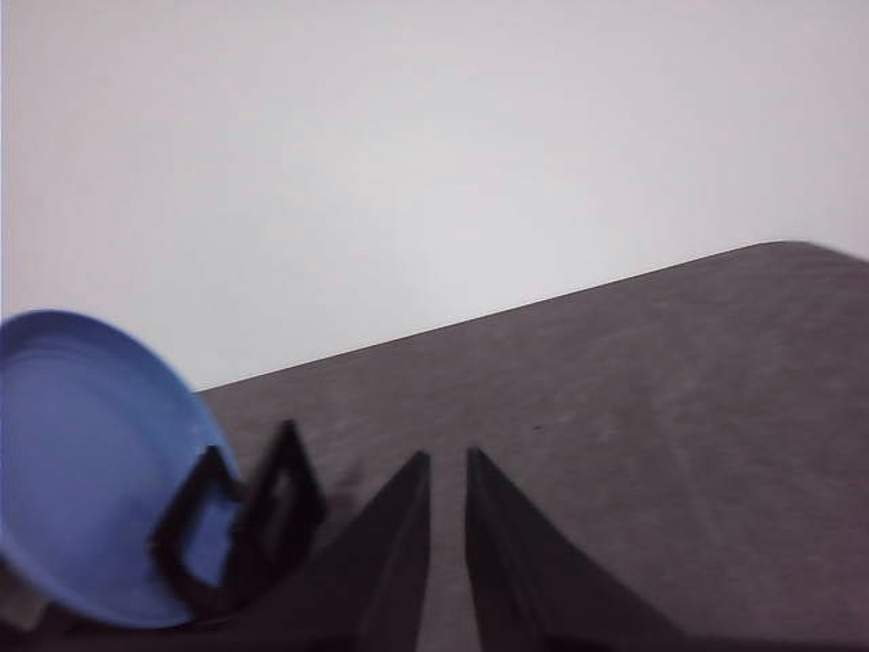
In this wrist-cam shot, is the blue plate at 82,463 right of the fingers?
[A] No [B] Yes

A

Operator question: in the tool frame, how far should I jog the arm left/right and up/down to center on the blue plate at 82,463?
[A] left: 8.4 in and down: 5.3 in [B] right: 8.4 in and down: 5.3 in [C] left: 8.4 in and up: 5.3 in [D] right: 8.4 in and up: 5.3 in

A

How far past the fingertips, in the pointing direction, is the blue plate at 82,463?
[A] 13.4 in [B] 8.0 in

B

